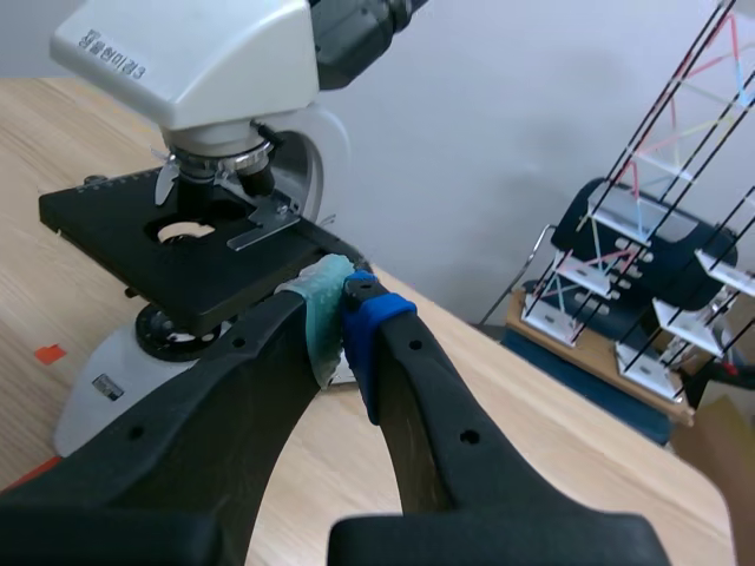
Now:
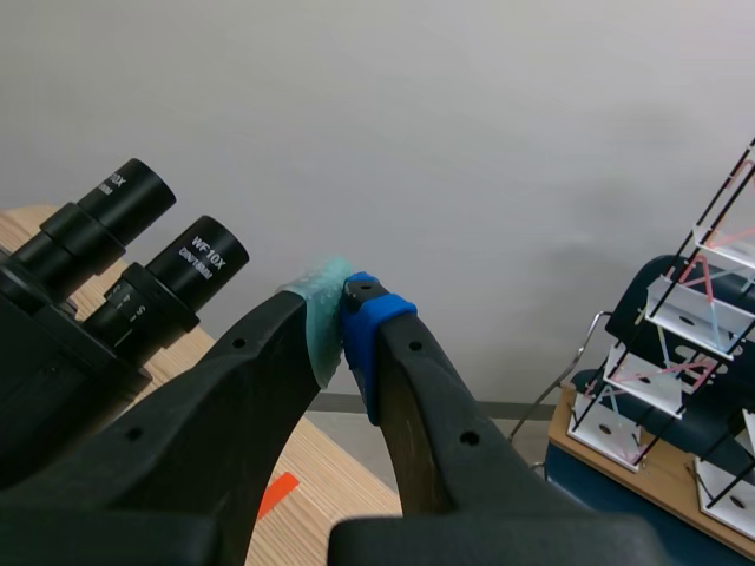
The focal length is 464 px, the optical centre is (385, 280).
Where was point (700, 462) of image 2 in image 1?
[618, 345]
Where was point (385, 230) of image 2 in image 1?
[369, 146]
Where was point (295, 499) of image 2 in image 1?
hidden
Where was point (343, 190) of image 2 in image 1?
[337, 104]
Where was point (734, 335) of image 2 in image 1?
[649, 229]
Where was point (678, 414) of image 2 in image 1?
[608, 295]
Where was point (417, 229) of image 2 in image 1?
[397, 147]
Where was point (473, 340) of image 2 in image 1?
[436, 258]
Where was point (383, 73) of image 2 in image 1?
out of view
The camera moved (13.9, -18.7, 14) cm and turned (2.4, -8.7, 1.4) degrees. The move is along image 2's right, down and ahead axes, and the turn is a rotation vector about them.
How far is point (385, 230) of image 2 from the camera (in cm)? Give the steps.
Match in image 1: (369, 146)
Lens distortion: small
With the camera's turn undone = (369, 146) rotated by (-2.4, 8.7, -1.4) degrees = (436, 166)
Disparity in y = 166 - 230 = -64 px
Pixels from centre = 166 - 280 = -114 px
Depth = (focal length × move down - pixels from centre × move ahead) / disparity = (464 × (-18.7) - (-114) × 14) / (-64) = (-8676.8 - (-1596)) / (-64) = -7080.8 / (-64) = 110.6 cm
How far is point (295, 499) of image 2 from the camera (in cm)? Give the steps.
Match in image 1: hidden, so can't triangulate
Depth by eye ≈ 47.8 cm
